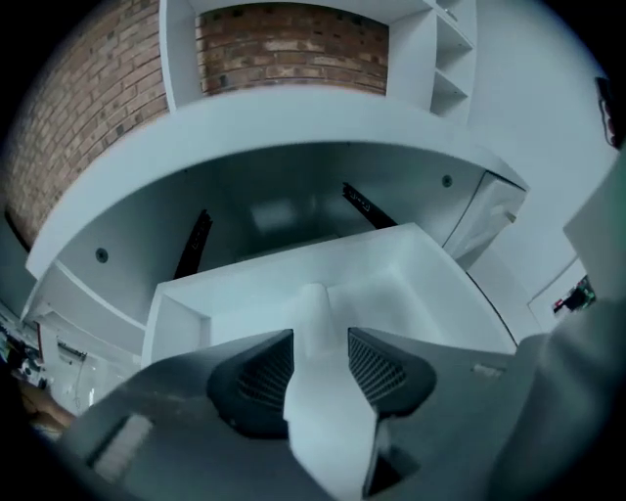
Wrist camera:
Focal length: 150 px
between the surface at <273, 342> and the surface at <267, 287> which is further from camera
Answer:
It would be the surface at <267, 287>.
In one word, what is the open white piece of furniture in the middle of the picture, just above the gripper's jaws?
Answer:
Drawer
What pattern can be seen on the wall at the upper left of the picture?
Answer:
It has a pattern of reddish-brown bricks with lighter mortar lines between them.
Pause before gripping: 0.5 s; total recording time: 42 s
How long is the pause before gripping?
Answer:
0.5 s
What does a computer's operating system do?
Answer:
It manages the computer's hardware and lets other programs run on it.
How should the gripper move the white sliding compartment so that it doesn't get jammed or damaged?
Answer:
Hold it firmly by the handle and push or pull it slowly in a straight line along its rails.
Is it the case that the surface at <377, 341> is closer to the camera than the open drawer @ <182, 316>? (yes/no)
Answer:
Yes
